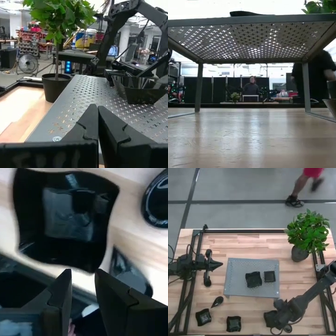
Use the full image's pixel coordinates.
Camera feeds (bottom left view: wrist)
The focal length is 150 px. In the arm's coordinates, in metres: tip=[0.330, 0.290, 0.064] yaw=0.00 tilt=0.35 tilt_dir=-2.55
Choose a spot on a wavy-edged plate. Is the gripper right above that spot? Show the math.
Wavy-edged plate: pixel (63, 221)
Where the gripper would land: (99, 237)
Error right in the picture ≈ -0.041 m
Error up in the picture ≈ 0.014 m
Picture right, in the arm's axes = (cos(yaw), sin(yaw)) = (cos(0.00), sin(0.00)) = (1.000, 0.000)
Picture up, in the arm's axes = (-sin(yaw), cos(yaw)) = (0.000, 1.000)
Move = error right × picture right + error up × picture up = -0.041 × (1.000, 0.000) + 0.014 × (0.000, 1.000) = (-0.041, 0.014) m
Target = tip + move = (0.330, 0.290) + (-0.041, 0.014) = (0.289, 0.304) m
Distance to move = √((-0.041)² + 0.014²) = 0.043 m
Lined up (within 0.02 m)? 0.043 ≥ 0.02, so no
